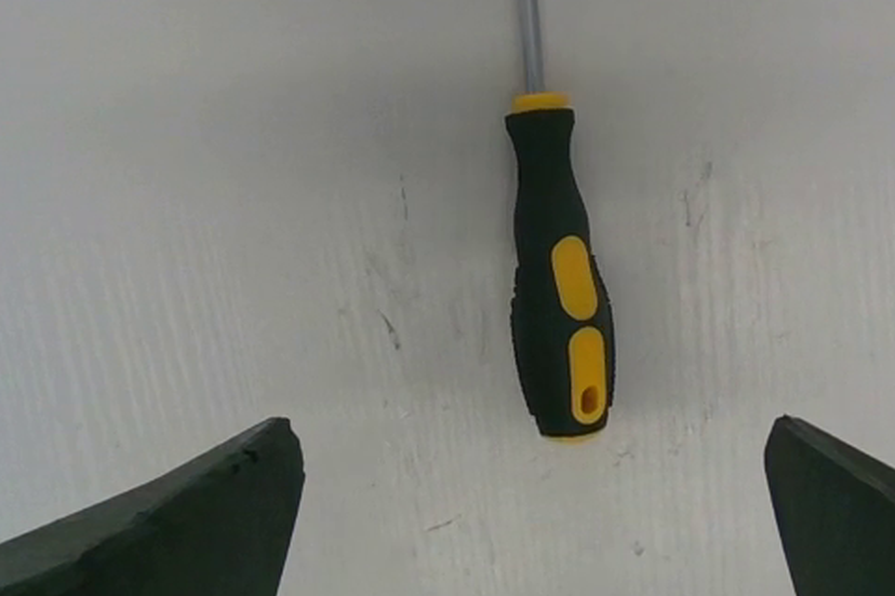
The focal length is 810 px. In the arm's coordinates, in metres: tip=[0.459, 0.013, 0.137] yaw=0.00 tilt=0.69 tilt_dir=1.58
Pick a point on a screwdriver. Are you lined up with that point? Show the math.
Screwdriver: at (561, 319)
Spot straight below the gripper: (541, 345)
Offset right in the picture ≈ 0.006 m
Offset up in the picture ≈ 0.008 m
Picture right, in the arm's axes = (cos(yaw), sin(yaw)) = (cos(0.00), sin(0.00)) = (1.000, 0.000)
Picture up, in the arm's axes = (-sin(yaw), cos(yaw)) = (0.000, 1.000)
Move = offset right × picture right + offset up × picture up = 0.006 × (1.000, 0.000) + 0.008 × (0.000, 1.000) = (0.006, 0.008) m
Goal = tip + move = (0.459, 0.013) + (0.006, 0.008) = (0.465, 0.021) m
Length of the move = √(0.006² + 0.008²) = 0.010 m
Lined up (within 0.02 m)? 0.010 < 0.02, so yes
